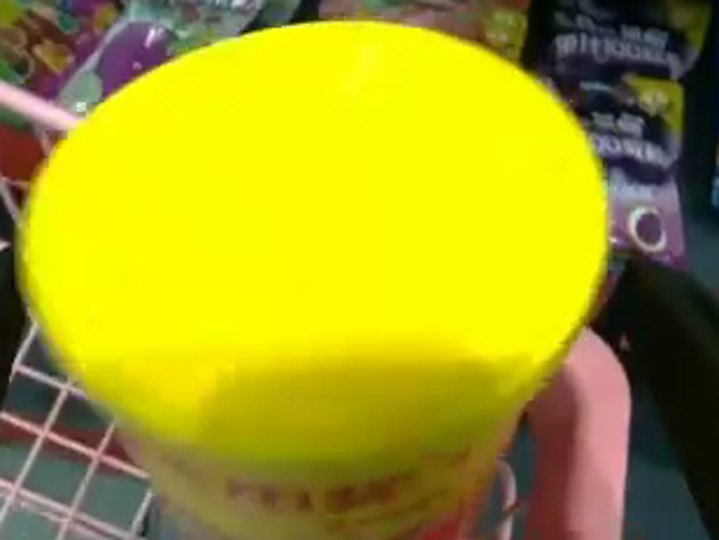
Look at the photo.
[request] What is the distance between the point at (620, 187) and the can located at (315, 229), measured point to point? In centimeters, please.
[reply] distance from the point at (620, 187) to the can located at (315, 229) is roughly 44.5 cm
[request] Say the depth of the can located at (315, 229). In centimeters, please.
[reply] The estimated depth of the can located at (315, 229) from the camera is 9.0 cm.
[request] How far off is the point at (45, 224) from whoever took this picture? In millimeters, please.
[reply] The point at (45, 224) sits 93 mm from the camera.
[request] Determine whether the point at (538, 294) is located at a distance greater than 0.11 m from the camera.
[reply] no
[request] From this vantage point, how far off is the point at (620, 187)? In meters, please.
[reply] In camera coordinates, the point at (620, 187) has a depth of 0.499 m.
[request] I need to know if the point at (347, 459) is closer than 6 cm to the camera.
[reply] no
